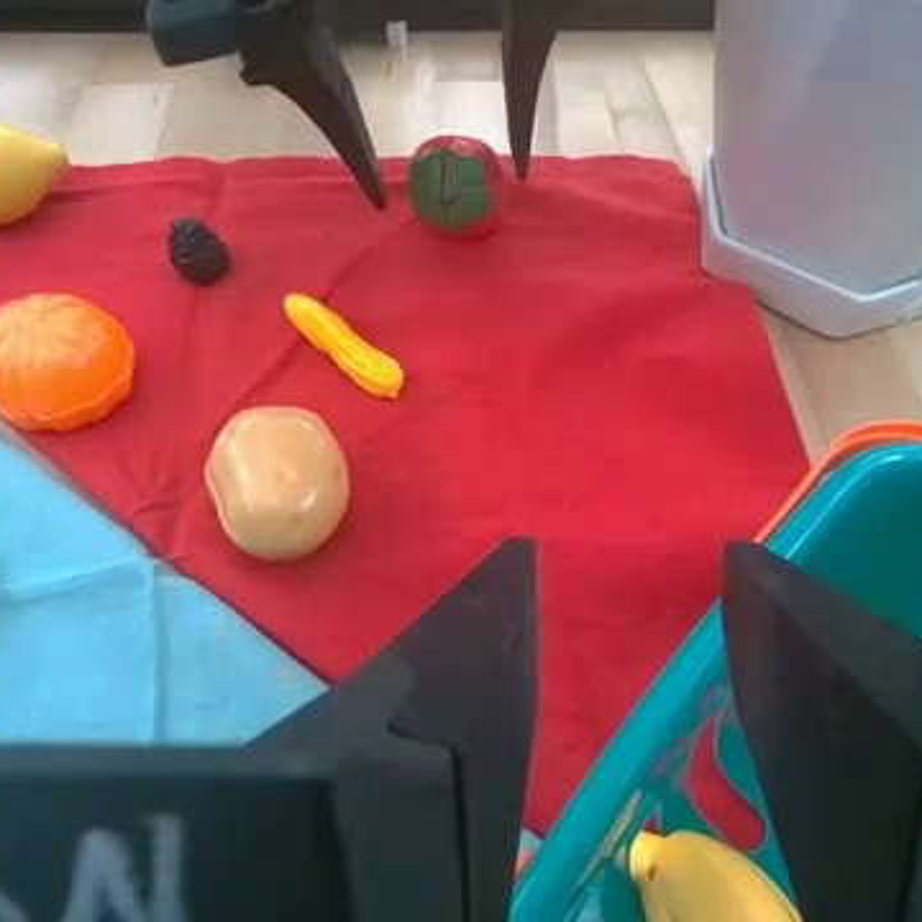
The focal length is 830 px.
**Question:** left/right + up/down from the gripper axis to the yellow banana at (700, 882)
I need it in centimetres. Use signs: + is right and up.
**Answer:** [2.8, -10.9]

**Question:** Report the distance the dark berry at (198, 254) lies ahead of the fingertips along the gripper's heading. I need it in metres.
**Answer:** 0.253

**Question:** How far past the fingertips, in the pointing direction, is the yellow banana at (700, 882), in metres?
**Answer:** 0.054

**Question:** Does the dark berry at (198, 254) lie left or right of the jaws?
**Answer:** left

